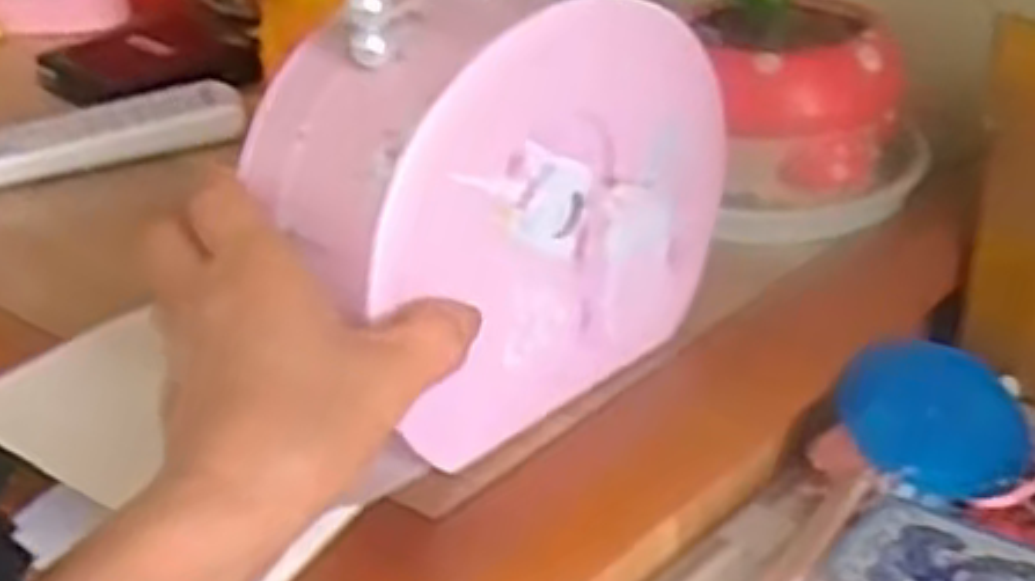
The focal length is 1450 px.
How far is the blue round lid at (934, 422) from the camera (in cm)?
57.9
